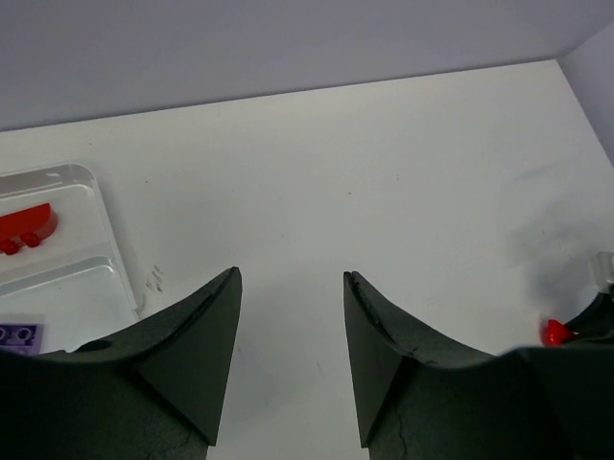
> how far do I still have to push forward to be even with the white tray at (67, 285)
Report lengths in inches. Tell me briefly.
3.3 in or so.
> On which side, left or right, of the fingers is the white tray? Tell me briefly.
The answer is left.
